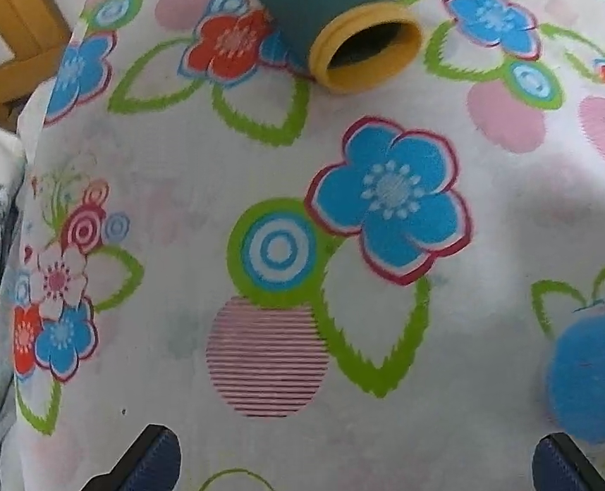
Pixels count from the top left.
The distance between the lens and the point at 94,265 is 8 inches.
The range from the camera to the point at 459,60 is 10 inches.
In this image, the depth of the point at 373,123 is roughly 9 inches.
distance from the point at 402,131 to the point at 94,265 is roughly 7 inches
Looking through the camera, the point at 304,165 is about 9 inches away.
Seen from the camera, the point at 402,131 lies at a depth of 9 inches.
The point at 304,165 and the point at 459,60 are 5 inches apart.
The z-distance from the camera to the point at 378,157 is 9 inches.
